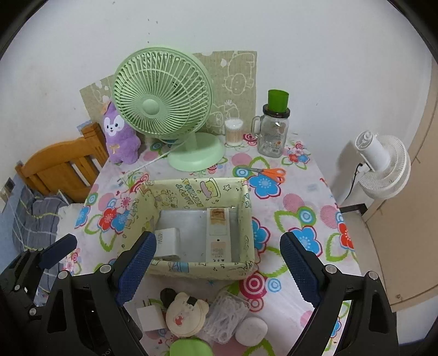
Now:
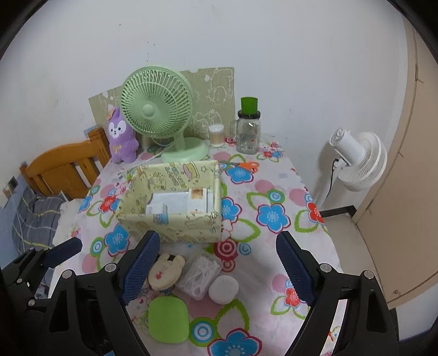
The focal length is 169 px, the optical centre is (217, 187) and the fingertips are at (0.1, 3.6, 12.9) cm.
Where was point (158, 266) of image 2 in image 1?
[176, 308]
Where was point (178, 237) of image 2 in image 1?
[198, 277]
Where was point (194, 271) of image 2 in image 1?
[219, 315]
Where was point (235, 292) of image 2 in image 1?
[264, 335]
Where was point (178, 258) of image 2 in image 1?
[200, 302]
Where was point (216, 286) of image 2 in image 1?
[244, 331]
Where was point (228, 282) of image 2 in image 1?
[256, 326]
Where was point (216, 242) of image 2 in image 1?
[242, 279]
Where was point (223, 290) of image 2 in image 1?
[251, 334]
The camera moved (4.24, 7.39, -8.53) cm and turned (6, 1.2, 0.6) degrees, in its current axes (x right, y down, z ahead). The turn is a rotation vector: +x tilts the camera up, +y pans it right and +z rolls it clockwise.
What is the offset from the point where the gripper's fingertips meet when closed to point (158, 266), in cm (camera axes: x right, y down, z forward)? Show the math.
Same point in image 1: (176, 308)
Lens distortion: too large to triangulate
Depth by eye ≈ 28.4 cm
Right of the camera ≈ -11.3 cm
Down from the camera ≈ 15.1 cm
Offset = (right, down, depth) - fingertips = (-11.3, 15.1, 28.4) - (0.1, 3.6, 12.9) = (-11.4, 11.5, 15.5) cm
If I closed now, would that point be between the fingertips? no
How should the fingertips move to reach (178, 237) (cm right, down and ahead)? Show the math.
Same point in image 1: (198, 277)
Lens distortion: too large to triangulate
Depth by eye ≈ 31.0 cm
Right of the camera ≈ -7.7 cm
Down from the camera ≈ 9.6 cm
Offset = (right, down, depth) - fingertips = (-7.7, 9.6, 31.0) - (0.1, 3.6, 12.9) = (-7.8, 6.0, 18.1) cm
If I closed now, would that point be between the fingertips? no
